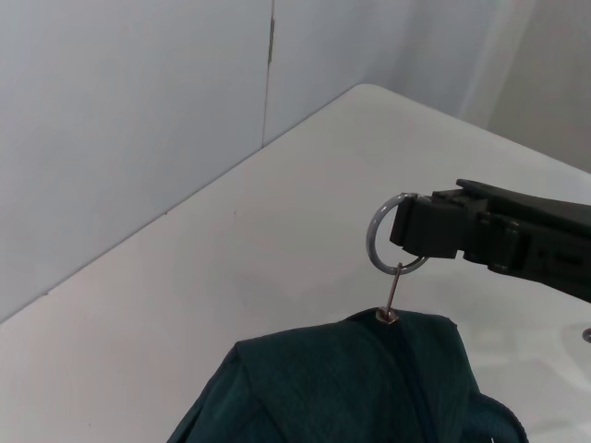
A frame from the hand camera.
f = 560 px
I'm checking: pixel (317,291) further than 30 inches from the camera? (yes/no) No
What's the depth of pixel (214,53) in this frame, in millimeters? 472 millimeters, roughly.
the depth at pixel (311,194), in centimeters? About 57 centimeters.
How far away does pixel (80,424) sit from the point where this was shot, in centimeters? It's roughly 38 centimeters from the lens.
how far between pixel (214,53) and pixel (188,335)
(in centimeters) It's about 23 centimeters.
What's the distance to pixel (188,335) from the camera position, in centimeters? 44 centimeters.
